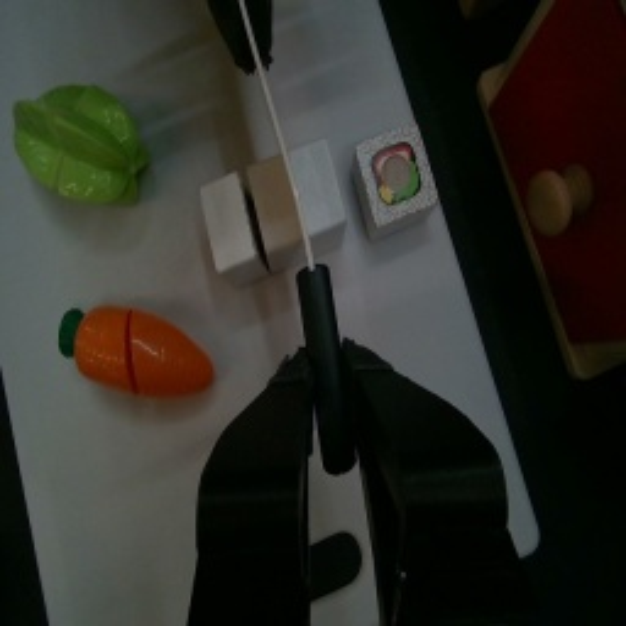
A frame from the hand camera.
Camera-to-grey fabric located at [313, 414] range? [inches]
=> I can't find the grey fabric in this picture.
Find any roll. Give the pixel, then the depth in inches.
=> [394, 179], 9.7 inches
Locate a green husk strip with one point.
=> I don't see the green husk strip anywhere in the frame.
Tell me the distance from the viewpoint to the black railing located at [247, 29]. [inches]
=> I can't see the black railing here.
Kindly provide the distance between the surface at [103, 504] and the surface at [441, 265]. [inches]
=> around 10.4 inches
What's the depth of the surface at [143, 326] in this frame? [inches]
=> around 9.7 inches
